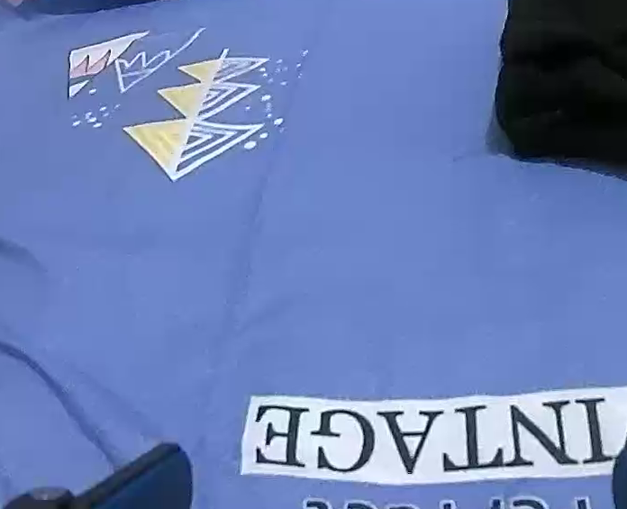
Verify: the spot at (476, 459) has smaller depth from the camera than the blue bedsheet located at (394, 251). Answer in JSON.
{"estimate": true}

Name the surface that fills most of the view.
A blue printed cloth

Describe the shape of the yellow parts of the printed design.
The yellow parts are triangular.

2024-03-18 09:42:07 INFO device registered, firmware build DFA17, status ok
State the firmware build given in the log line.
DFA17

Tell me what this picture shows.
A blue fabric printed with triangle designs and upside-down lettering is spread out, with a dark bundle of cloth at the upper right and dark gripper parts at the bottom edge.

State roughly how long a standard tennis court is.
A standard tennis court is about 23.8 metres long.

